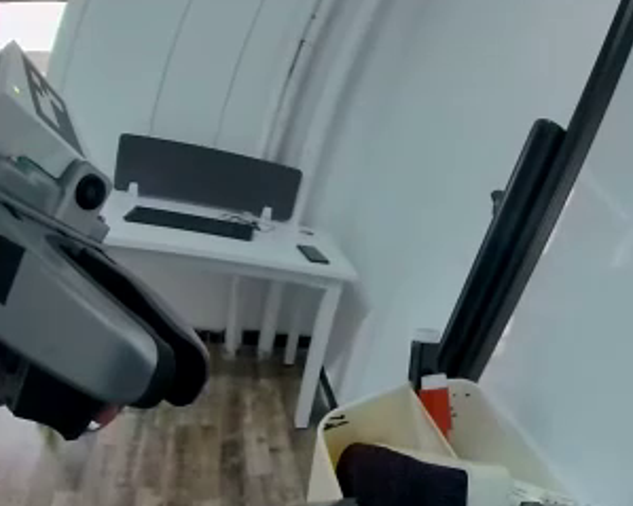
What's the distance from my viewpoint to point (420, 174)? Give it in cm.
104.4 cm or so.
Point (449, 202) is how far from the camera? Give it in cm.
Around 84.5 cm.
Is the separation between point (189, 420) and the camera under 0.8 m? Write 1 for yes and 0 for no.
0
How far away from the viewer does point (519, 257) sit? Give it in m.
About 0.157 m from the camera.
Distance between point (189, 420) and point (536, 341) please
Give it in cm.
They're about 146.9 cm apart.
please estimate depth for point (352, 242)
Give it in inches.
The depth is 59.4 in.
